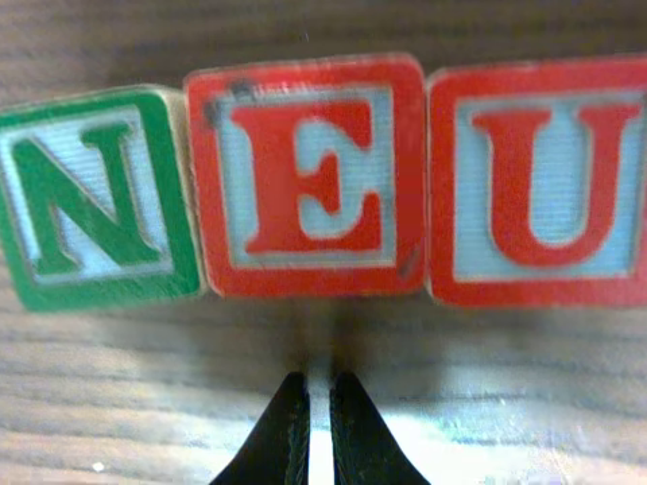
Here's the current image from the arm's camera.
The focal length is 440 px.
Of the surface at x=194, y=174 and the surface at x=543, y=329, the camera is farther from the surface at x=543, y=329.
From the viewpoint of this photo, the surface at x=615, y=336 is 89 mm away.
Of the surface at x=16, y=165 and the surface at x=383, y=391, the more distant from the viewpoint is the surface at x=383, y=391.
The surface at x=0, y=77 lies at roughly 87 mm from the camera.
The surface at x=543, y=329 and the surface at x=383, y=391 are 36 mm apart.
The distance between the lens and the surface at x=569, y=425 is 94 mm.
